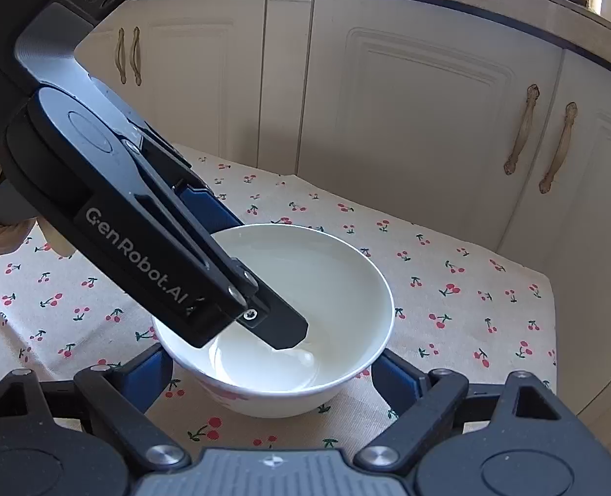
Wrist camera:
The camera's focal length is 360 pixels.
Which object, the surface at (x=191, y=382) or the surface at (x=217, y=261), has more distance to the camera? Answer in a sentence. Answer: The surface at (x=191, y=382) is further.
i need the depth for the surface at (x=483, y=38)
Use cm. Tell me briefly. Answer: Close to 40.1cm.
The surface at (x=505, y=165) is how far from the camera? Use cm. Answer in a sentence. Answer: I'd estimate 47.5cm.
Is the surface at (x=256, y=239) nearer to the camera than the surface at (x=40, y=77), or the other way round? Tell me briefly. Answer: The surface at (x=40, y=77).
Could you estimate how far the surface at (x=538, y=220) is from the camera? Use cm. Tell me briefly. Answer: Looks like 48.0cm.
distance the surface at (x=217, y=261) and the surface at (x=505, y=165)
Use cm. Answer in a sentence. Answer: I'd say 50.7cm.
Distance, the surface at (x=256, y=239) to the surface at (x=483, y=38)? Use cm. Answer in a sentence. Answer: The distance is about 45.0cm.
